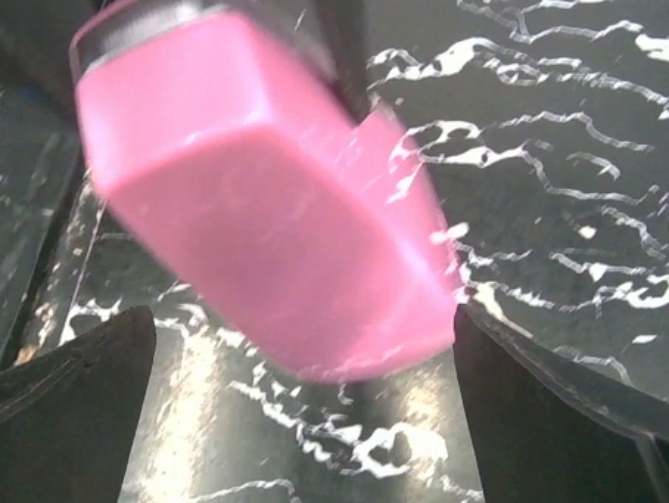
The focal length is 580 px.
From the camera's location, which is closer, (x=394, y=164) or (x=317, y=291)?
(x=317, y=291)

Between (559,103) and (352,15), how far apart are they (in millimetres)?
242

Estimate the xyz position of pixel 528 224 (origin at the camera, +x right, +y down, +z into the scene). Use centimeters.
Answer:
(10.2, -1.4, 30.9)

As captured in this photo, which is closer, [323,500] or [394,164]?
[394,164]

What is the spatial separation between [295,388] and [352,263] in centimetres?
15.3

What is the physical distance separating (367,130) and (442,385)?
164mm

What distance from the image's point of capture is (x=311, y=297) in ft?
0.52

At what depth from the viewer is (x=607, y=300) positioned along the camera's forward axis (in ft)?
0.98

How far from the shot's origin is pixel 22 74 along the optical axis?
0.371 ft

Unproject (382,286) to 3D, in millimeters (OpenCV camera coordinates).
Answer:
(14, 10, 168)

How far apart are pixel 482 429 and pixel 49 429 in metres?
0.09

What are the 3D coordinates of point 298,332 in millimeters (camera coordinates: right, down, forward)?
(-11, 25, 178)

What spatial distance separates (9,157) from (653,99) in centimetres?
36.7

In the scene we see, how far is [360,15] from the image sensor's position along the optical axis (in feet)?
0.40

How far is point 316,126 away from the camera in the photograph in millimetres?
121

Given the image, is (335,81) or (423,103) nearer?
(335,81)

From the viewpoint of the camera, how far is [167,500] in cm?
27.5

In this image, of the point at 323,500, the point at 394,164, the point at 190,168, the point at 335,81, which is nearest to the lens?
the point at 190,168

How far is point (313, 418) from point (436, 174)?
0.471 ft

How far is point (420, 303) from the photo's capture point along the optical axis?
19.2 cm

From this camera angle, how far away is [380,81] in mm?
331

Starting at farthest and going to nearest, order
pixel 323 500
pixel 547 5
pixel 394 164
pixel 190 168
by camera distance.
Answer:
1. pixel 547 5
2. pixel 323 500
3. pixel 394 164
4. pixel 190 168

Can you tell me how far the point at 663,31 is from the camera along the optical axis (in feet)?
1.11
